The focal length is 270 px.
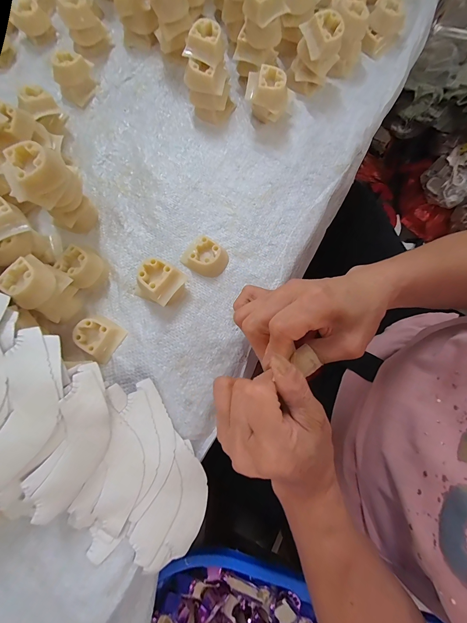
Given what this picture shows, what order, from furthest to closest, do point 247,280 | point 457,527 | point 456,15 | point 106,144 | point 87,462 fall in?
point 456,15 → point 106,144 → point 247,280 → point 87,462 → point 457,527

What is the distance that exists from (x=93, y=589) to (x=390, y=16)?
2.199 ft

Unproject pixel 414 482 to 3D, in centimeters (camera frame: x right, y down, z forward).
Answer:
(14.5, 13.6, 21.5)

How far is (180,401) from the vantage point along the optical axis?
259 mm

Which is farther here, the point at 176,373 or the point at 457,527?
the point at 176,373

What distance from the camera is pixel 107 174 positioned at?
318 millimetres

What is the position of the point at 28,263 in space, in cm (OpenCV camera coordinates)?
(-17.3, -4.1, 22.7)

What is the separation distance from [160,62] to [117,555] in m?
0.545

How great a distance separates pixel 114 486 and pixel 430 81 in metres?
1.203

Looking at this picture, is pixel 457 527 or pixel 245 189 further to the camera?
pixel 245 189

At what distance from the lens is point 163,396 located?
10.21 inches

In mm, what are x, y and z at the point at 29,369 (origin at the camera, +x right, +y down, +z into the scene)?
(-147, 42, 195)

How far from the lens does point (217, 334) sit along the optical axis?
0.273 metres

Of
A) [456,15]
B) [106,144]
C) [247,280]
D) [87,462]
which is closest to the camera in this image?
[87,462]

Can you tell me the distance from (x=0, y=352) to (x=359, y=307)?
0.846 ft

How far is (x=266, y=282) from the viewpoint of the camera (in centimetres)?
28.6

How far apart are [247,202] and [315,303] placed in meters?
0.182

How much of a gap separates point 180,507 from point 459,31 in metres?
1.245

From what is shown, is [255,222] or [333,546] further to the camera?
[255,222]

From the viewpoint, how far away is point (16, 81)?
0.349 m

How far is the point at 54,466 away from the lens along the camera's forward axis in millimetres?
207

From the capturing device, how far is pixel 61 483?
211mm

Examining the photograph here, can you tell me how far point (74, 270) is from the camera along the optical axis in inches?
10.11
